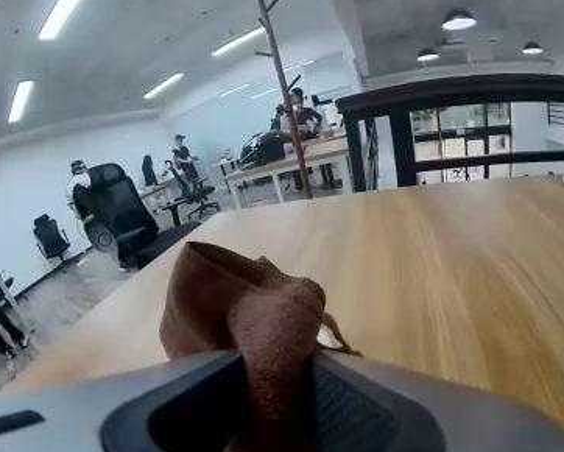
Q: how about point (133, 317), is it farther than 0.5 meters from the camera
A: nope
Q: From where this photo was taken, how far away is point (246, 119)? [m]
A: 5.1
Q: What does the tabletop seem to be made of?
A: Wood or wood laminate
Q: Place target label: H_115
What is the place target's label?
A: H_115
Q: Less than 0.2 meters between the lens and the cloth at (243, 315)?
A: yep
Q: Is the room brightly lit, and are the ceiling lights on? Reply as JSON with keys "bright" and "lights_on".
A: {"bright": true, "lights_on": true}
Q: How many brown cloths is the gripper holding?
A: One
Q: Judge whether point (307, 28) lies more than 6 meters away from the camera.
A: nope
